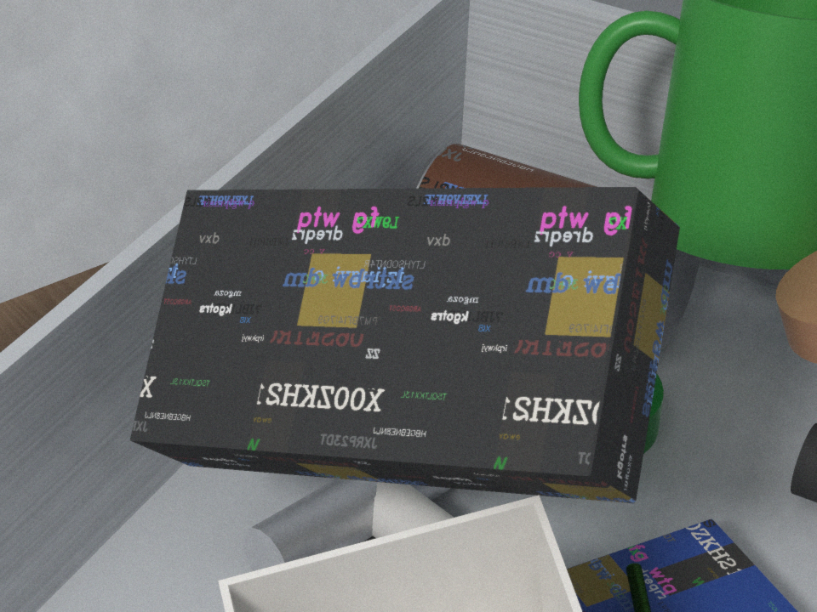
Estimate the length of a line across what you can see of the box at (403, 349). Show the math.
Actual size ≈ 9.7 cm
Endpoints: (392, 483), (417, 189)
Apparent size = √((417 − 392)² + (483 − 189)²) = 295 px
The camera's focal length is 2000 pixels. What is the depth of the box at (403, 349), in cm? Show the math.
Distance = focal length × actual size / apparent size = 2000 × 9.7 / 295 = 65.8 cm
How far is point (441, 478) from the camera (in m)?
0.644
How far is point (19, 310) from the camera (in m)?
0.907
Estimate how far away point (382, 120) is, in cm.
89.0
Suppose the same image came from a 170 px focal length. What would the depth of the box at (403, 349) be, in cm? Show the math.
Distance = focal length × actual size / apparent size = 170 × 9.7 / 295 = 5.6 cm
